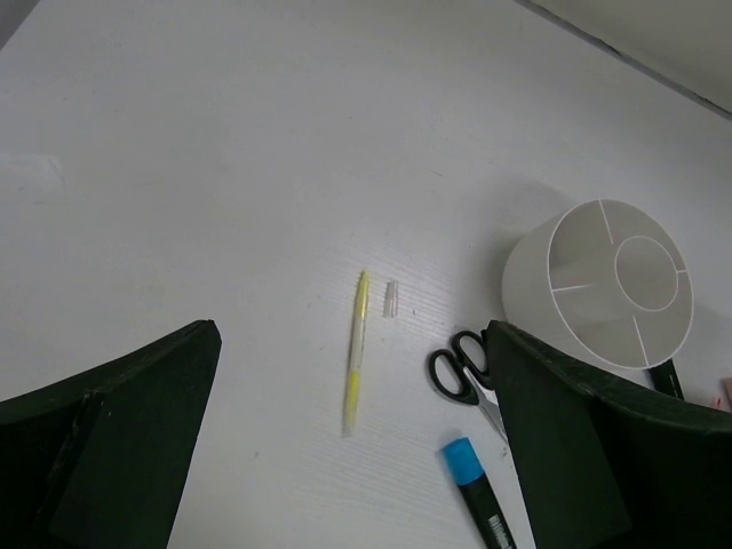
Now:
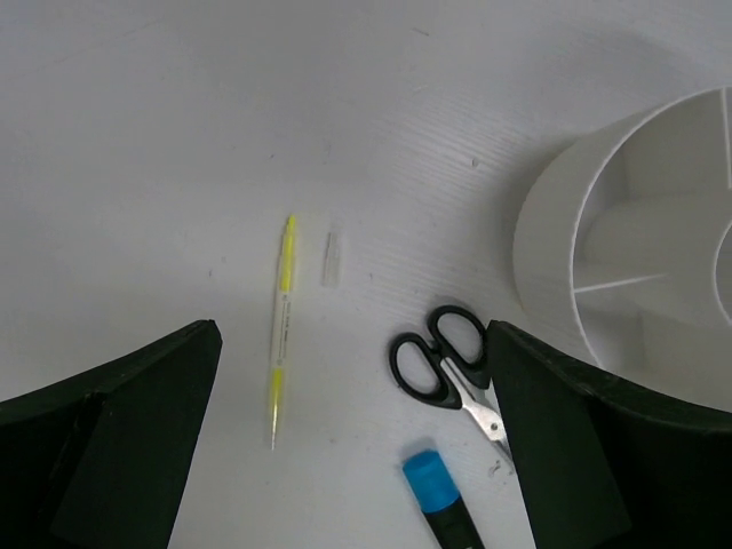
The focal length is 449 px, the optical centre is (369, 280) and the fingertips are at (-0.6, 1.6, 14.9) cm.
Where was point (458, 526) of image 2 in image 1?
[486, 496]
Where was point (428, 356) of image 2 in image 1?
[455, 365]
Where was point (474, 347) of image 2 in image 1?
[482, 361]
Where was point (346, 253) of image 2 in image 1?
[399, 295]
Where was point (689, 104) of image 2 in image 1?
[584, 207]
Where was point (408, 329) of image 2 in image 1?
[441, 347]
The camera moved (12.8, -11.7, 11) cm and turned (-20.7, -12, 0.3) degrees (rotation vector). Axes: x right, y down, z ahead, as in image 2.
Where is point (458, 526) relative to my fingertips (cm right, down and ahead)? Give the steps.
Same point in image 1: (486, 496)
Lens distortion: small
Corrected for the turn = (486, 496) rotated by (20.7, 12, -0.3) degrees = (577, 327)
Parallax in y = 327 - 526 = -199 px
Pixels from centre = 327 - 280 = 47 px
Depth = (focal length * move down - pixels from centre * move ahead) / parallax = (449 * (-11.7) - 47 * 11) / (-199) = (-5253.3 - 517) / (-199) = -5770.3 / (-199) = 29.0 cm
Right of the camera = (x - centre x) * depth / focal length = (458 - 369) * 29.0 / 449 = 5.7 cm
Down from the camera = (y - centre y) * depth / focal length = (526 - 280) * 29.0 / 449 = 15.9 cm
Offset = (right, down, depth) - fingertips = (5.7, 15.9, 29.0) - (-0.6, 1.6, 14.9) = (6.3, 14.3, 14.1) cm
Would the fingertips close on that exact spot? no
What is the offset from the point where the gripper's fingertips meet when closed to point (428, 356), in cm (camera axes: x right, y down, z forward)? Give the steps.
Same point in image 1: (455, 365)
Lens distortion: small
Corrected for the turn = (455, 365) rotated by (20.7, 12, -0.3) degrees = (559, 200)
Parallax in y = 200 - 356 = -156 px
Pixels from centre = 200 - 280 = -80 px
Depth = (focal length * move down - pixels from centre * move ahead) / parallax = (449 * (-11.7) - (-80) * 11) / (-156) = (-5253.3 - (-880)) / (-156) = -4373.3 / (-156) = 28.0 cm
Right of the camera = (x - centre x) * depth / focal length = (428 - 369) * 28.0 / 449 = 3.7 cm
Down from the camera = (y - centre y) * depth / focal length = (356 - 280) * 28.0 / 449 = 4.7 cm
Offset = (right, down, depth) - fingertips = (3.7, 4.7, 28.0) - (-0.6, 1.6, 14.9) = (4.3, 3.1, 13.1) cm
Would the fingertips close on that exact spot? no
